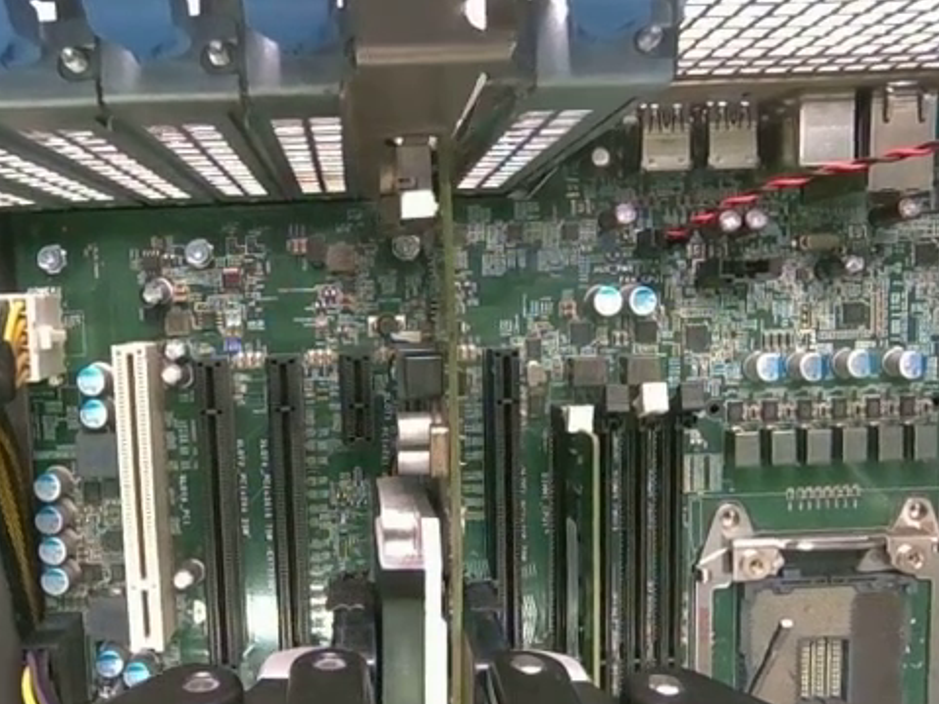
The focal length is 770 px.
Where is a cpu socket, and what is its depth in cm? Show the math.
Pixel: (818, 646)
Endpoints: (690, 628), (931, 634)
Apparent span = sqrt((931 - 690)**2 + (634 - 628)**2) = 241 px
Actual span ~ 7.4 cm
Distance from the camera = focal length * actual span / apparent span = 770 * 7.4 / 241 = 23.6 cm
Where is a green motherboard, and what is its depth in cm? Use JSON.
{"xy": [838, 283], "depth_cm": 22.1}
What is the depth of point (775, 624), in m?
0.227
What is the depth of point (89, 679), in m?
0.222
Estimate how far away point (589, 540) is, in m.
0.221
